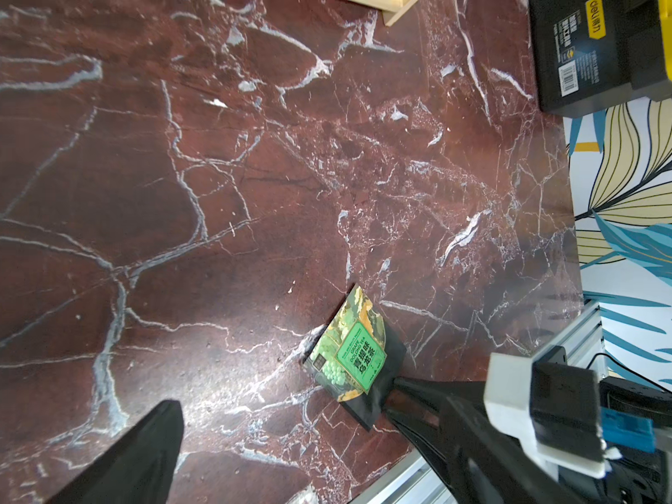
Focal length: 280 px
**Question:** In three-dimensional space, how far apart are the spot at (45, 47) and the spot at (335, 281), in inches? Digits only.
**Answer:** 8.6

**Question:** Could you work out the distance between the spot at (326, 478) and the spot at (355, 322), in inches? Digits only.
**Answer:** 4.5

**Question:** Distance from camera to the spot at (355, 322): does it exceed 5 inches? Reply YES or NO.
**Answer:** YES

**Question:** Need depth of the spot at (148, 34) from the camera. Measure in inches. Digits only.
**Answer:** 6.3

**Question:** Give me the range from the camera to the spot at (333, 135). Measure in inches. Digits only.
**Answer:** 9.5

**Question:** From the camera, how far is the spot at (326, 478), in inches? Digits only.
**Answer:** 8.7

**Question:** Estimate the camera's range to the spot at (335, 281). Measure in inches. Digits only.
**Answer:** 9.2

